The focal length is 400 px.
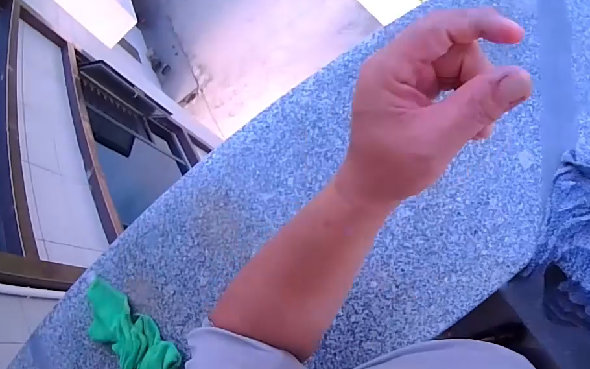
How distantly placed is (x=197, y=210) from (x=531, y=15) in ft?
1.983

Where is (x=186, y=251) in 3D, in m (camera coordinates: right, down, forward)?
(-0.169, 0.099, 0.590)

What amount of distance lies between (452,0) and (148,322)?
2.294 ft

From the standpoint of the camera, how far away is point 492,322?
115.0 cm

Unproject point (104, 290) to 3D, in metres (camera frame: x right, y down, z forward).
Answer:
(-0.342, 0.174, 0.625)

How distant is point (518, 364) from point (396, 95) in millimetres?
346

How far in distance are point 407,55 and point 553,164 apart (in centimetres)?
37.9

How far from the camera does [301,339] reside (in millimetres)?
345

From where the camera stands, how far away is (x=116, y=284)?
2.044 feet

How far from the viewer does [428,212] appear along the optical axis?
19.34 inches

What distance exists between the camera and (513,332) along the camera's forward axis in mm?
1134

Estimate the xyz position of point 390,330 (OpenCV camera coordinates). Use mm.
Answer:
(115, 183, 465)

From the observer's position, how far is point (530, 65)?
1.624ft

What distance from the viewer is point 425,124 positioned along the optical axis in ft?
0.654

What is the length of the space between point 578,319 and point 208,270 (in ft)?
1.799

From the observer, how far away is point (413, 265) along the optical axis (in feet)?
1.574

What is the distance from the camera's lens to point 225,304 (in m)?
0.349
